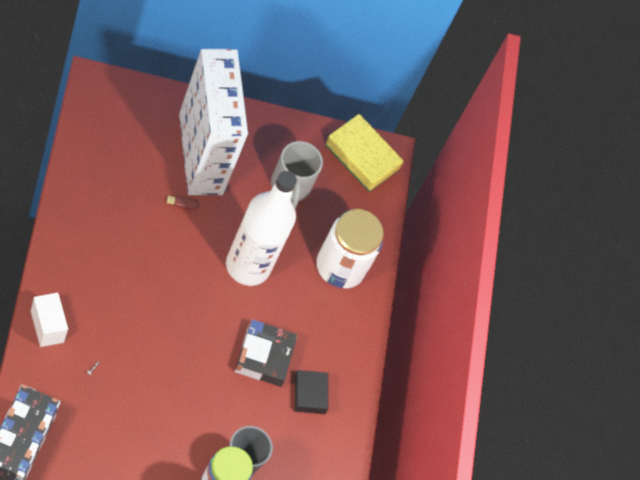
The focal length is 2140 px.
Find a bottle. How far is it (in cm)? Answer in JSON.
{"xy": [263, 232], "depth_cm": 334.7}
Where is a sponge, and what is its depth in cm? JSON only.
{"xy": [364, 153], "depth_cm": 363.5}
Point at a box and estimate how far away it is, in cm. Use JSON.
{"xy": [266, 353], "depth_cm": 343.1}
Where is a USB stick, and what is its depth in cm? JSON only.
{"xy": [182, 202], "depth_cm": 354.0}
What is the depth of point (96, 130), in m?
3.575
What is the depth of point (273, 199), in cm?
330.2
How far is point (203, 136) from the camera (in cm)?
343.3
